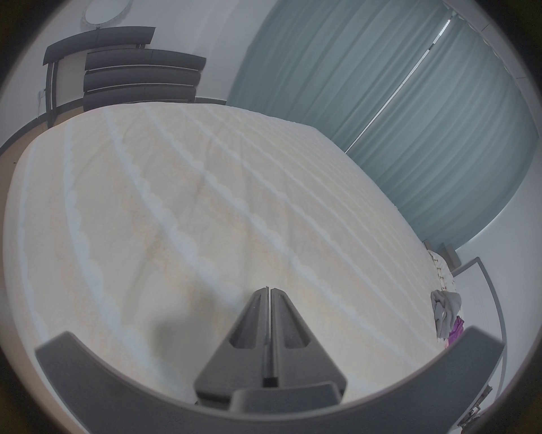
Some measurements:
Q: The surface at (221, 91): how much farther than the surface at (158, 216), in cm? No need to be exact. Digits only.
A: 140
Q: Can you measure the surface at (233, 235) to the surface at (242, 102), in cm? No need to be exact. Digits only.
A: 215
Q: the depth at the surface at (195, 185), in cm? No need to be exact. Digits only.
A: 16
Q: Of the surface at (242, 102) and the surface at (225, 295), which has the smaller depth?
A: surface at (225, 295)
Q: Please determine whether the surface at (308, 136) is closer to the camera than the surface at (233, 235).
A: No.
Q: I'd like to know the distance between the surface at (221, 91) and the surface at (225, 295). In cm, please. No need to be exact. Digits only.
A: 230
